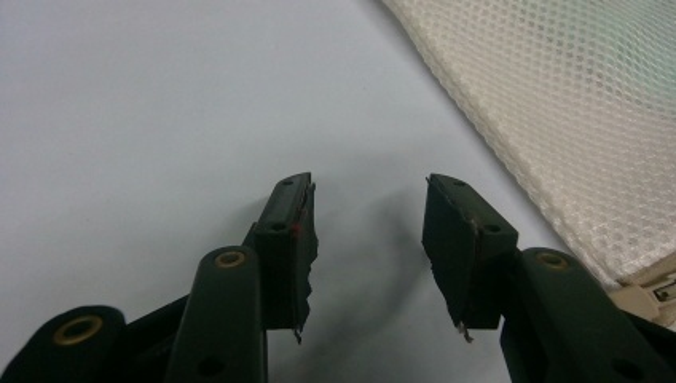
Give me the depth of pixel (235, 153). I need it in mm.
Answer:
I'd say 124 mm.
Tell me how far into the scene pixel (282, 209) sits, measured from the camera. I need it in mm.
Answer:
80 mm or so.
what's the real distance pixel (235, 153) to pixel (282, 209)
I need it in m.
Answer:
Approximately 0.054 m.
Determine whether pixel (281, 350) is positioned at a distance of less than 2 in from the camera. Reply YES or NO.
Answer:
NO
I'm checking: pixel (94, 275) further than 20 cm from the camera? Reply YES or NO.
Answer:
NO
